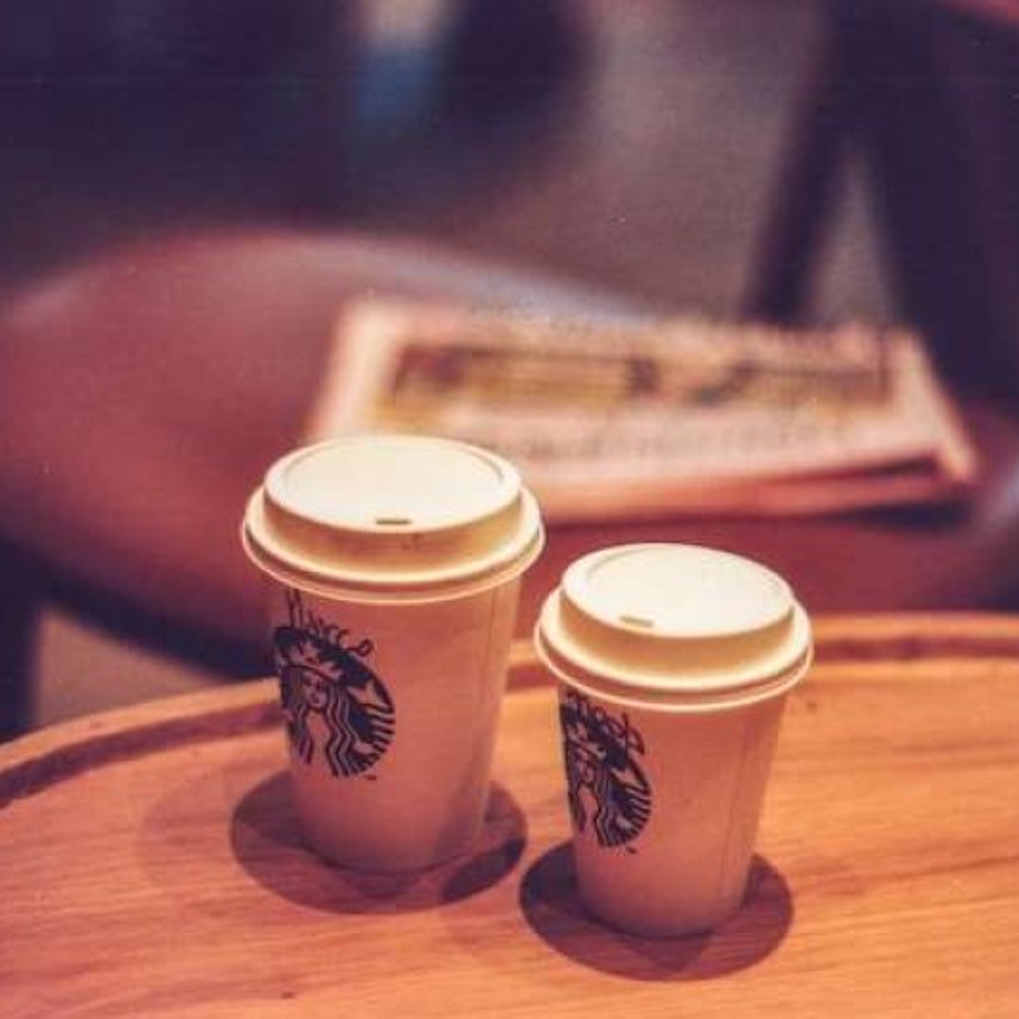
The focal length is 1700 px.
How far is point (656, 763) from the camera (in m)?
0.593
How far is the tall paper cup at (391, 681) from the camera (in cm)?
61.7
